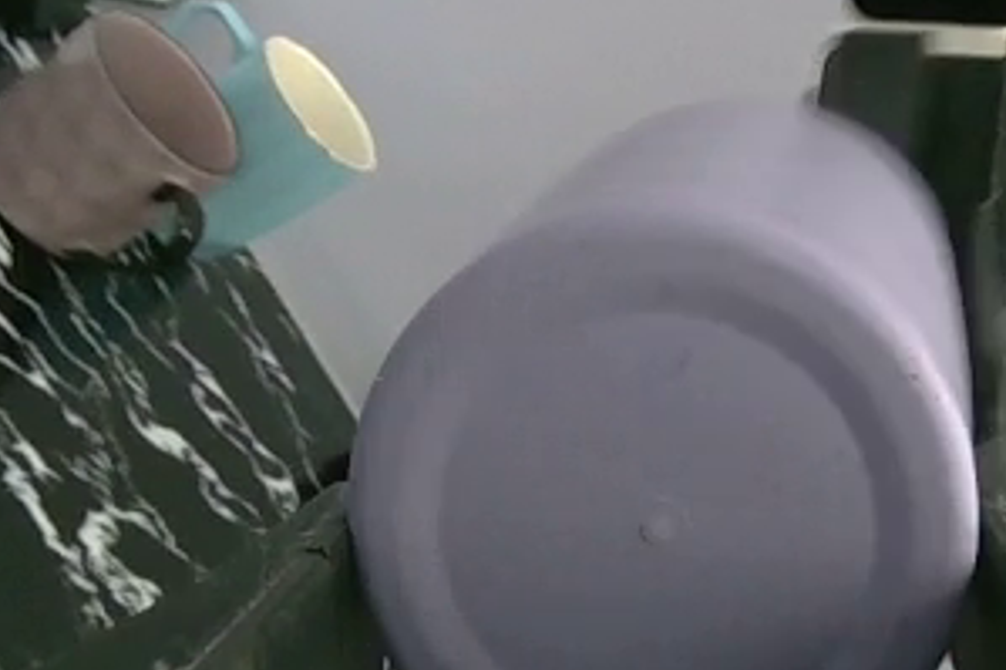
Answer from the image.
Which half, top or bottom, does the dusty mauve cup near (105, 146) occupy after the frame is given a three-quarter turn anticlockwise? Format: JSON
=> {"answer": "top"}
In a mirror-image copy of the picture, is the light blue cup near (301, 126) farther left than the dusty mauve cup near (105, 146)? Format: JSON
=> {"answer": "yes"}
